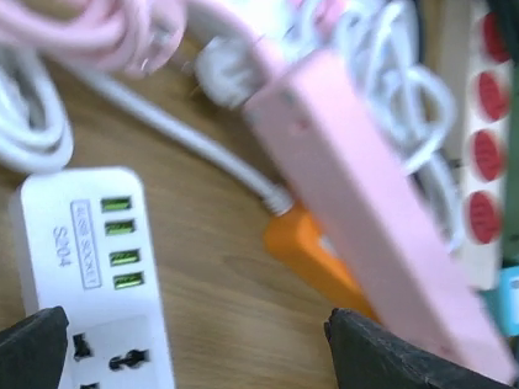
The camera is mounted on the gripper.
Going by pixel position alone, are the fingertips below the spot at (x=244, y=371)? no
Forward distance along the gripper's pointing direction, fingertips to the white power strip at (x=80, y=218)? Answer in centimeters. 5.0
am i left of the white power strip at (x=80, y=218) no
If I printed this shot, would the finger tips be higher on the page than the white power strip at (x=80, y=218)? no
